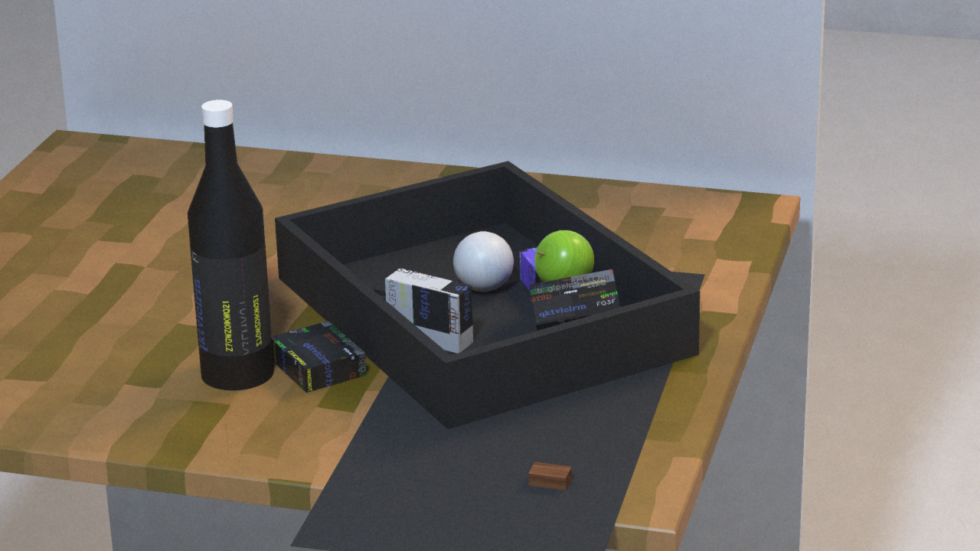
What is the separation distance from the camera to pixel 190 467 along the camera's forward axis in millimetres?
2321

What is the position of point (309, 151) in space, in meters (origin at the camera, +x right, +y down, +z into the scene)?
(-0.233, -0.160, 3.079)

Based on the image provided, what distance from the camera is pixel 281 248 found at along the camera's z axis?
2.66m

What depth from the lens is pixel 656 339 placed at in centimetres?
246.9

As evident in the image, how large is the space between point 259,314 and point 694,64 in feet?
2.37

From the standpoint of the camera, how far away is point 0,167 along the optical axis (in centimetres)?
497.6

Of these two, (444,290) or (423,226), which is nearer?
(444,290)

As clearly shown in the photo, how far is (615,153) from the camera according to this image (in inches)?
116.74

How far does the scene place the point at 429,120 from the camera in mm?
3014

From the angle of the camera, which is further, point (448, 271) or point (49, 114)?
point (49, 114)

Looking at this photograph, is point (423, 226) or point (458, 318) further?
point (423, 226)

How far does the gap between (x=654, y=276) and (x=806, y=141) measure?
1.483 feet

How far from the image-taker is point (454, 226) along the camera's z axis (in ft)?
9.09

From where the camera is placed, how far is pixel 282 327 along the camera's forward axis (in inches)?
101.76

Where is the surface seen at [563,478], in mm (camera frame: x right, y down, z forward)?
(70, 193, 2263)

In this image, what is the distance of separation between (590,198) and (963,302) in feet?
5.38

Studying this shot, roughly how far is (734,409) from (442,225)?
1.770 feet
